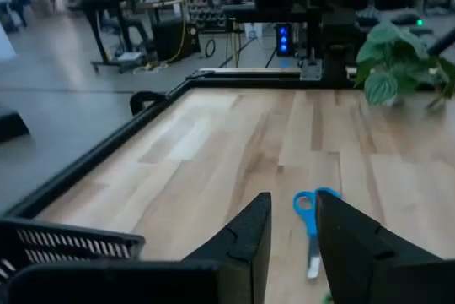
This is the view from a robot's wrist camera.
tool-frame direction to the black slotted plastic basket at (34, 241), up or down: down
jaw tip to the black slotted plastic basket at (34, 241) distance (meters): 0.267
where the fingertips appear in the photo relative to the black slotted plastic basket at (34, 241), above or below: above
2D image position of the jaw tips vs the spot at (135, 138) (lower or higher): lower
